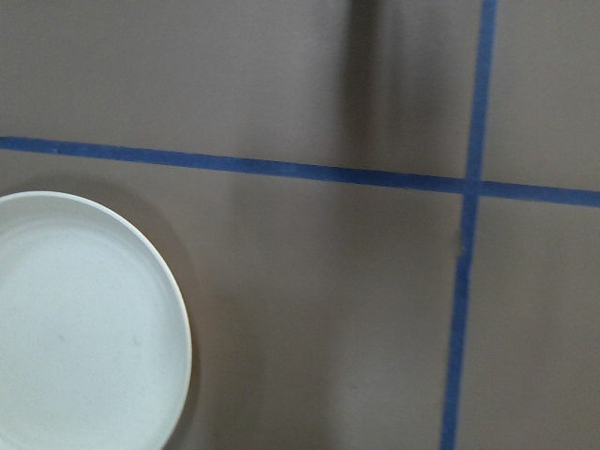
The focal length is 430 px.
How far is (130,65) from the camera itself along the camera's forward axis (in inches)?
11.99

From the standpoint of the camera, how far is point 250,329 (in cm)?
29.7

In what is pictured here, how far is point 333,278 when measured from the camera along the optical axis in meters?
0.292

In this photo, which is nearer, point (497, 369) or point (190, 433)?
point (497, 369)

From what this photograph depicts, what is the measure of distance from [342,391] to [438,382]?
0.063 metres

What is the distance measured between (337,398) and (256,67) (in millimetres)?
232

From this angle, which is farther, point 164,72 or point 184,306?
point 164,72

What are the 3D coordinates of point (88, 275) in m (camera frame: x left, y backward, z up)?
(0.148, -0.302, -0.036)

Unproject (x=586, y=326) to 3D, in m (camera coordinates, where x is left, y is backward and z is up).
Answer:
(-0.183, -0.277, -0.066)

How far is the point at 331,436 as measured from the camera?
29.2cm

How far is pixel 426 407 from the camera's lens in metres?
0.286

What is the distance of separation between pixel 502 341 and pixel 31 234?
0.328m

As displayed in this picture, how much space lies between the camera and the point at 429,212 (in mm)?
286

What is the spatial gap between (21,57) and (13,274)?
0.511 ft

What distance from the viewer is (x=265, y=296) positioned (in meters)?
0.296

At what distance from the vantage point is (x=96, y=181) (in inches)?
12.11

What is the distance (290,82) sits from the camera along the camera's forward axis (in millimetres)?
295

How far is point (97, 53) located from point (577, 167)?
0.334m

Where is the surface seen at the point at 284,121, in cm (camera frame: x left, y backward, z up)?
(1.1, -29.5, 7.0)

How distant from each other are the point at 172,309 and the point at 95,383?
0.080 metres

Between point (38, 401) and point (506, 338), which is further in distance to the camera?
point (38, 401)
